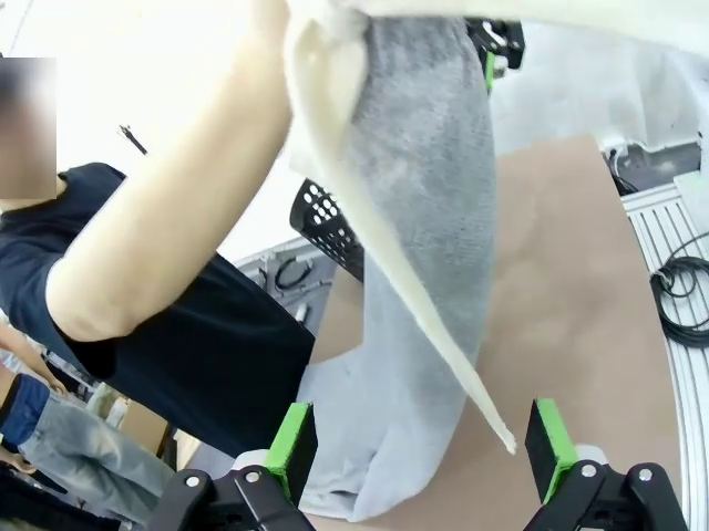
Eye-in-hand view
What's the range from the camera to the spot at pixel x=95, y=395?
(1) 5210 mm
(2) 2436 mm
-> (2)
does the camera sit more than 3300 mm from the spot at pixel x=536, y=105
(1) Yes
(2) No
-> (2)
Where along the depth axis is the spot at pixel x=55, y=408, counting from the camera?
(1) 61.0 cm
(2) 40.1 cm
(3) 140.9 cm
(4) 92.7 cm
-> (3)
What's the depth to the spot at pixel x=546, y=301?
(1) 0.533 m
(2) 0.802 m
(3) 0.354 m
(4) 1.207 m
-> (1)
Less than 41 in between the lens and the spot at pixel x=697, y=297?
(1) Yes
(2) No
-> (1)
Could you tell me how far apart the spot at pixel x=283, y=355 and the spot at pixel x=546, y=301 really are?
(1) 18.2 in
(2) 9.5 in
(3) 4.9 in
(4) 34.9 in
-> (1)
